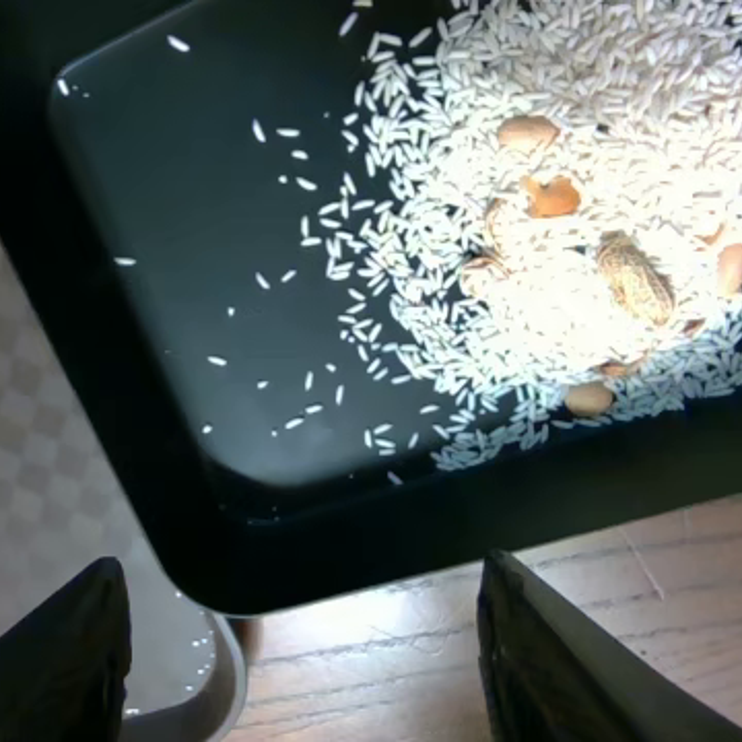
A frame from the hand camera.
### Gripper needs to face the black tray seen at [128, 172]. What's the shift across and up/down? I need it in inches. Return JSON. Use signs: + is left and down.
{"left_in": 2.1, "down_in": -1.6}

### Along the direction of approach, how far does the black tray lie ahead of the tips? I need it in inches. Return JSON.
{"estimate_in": 5.8}

